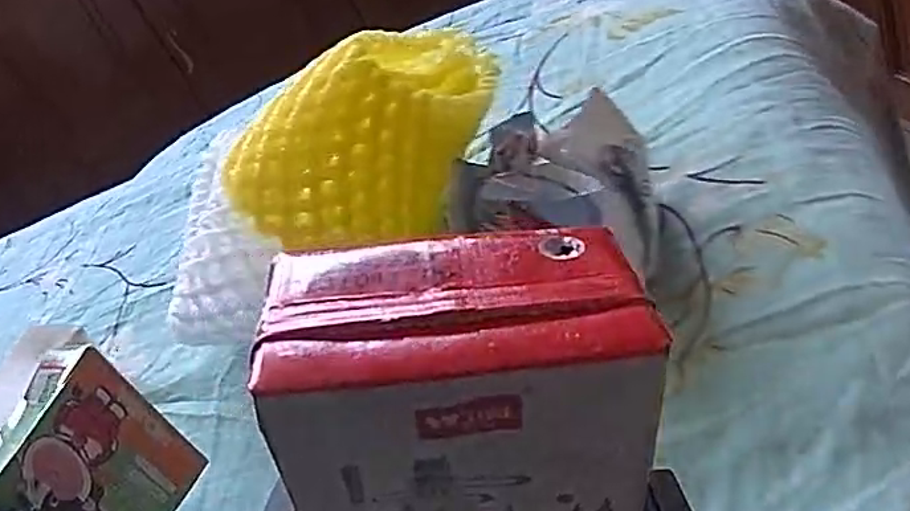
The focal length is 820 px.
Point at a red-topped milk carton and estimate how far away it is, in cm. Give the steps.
Position in the image: (462, 467)
Edge pixels: (289, 496), (653, 456)
Size in the image = sqrt((653 - 289)^2 + (496 - 456)^2) = 366 px
Physical size: about 4.6 cm
Distance = focal length * physical size / size in the image = 820 * 4.6 / 366 = 10.3 cm
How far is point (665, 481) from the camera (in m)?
0.114
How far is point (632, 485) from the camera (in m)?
0.102
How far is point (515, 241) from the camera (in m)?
0.108
